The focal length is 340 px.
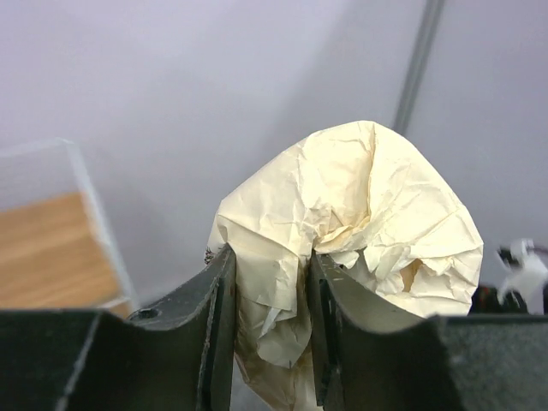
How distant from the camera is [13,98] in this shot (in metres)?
0.45

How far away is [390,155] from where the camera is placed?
0.13 meters

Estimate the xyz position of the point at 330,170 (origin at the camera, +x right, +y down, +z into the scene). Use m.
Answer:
(0.019, -0.014, 0.126)

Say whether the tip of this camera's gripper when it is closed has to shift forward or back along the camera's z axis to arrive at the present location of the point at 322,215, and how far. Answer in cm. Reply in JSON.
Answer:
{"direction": "back", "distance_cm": 2.9}

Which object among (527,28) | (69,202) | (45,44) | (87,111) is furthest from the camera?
(527,28)

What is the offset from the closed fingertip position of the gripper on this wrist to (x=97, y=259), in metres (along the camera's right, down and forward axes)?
(-0.188, 0.037, 0.199)

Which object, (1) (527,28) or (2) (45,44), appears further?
(1) (527,28)

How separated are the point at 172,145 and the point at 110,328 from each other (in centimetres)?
62.0

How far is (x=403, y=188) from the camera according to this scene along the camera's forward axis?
0.432 feet

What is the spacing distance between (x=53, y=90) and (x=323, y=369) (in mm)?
555

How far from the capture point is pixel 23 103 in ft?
1.52

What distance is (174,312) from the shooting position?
0.07m

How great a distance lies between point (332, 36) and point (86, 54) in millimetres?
434

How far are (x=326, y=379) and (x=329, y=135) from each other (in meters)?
0.09

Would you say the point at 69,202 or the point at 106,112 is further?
the point at 106,112

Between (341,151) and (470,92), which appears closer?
(341,151)

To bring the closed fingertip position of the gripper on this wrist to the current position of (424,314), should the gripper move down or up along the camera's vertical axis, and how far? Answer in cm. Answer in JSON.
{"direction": "down", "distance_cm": 2.4}

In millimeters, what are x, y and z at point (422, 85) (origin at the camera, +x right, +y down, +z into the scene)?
(336, -284, 777)

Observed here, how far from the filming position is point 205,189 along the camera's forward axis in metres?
0.71

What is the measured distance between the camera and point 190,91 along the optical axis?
1.887ft

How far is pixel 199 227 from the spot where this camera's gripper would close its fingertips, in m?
0.64

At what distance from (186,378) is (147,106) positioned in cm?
56.8

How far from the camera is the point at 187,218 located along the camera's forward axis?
0.73 metres

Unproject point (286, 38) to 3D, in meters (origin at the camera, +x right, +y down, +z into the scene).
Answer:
(0.014, -0.305, 0.606)

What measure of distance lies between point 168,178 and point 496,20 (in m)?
0.68

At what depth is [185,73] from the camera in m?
0.55

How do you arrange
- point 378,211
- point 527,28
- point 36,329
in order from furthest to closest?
point 527,28 → point 378,211 → point 36,329
